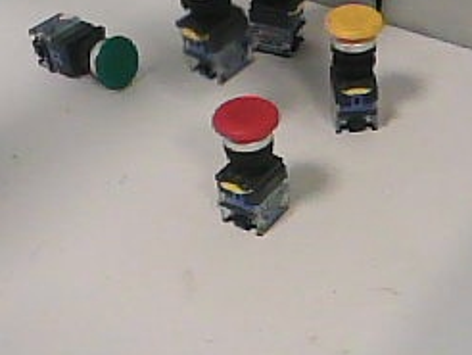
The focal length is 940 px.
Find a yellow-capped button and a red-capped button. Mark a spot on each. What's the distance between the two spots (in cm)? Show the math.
Yellow-capped button: pixel (350, 22), depth: about 60.6 cm
Red-capped button: pixel (244, 119), depth: about 53.8 cm
Offset across the image: about 9.6 cm
Depth offset = 60.6 - 53.8 = 6.8 cm
Total distance = sqrt(offset across the image^2 + depth offset^2) = sqrt(9.6^2 + 6.8^2) = 11.8 cm
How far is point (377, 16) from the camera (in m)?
0.61
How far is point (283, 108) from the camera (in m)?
0.67
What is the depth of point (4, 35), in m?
0.75
